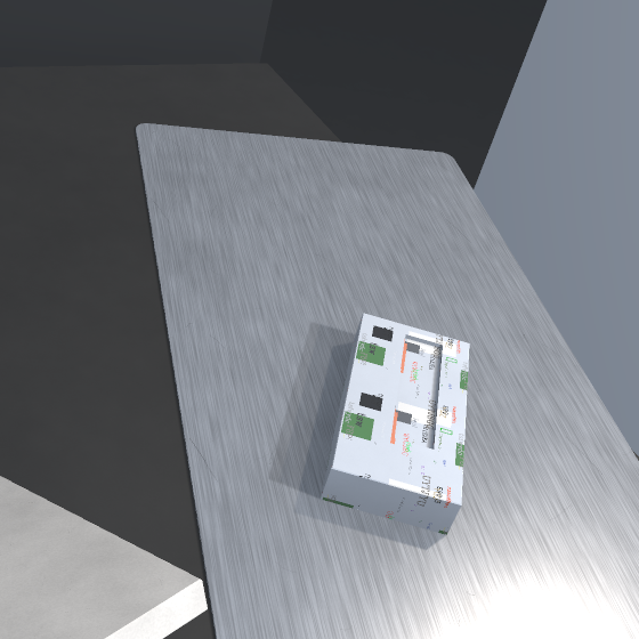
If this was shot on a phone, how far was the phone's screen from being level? 53 deg
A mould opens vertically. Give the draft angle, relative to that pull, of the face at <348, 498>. 0 deg
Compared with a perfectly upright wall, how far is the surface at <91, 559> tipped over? 61 deg
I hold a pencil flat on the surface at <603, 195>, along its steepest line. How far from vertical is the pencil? 0 deg
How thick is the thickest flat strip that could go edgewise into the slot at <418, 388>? 1.0 inches
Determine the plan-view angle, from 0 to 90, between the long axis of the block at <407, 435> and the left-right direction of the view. 81 deg
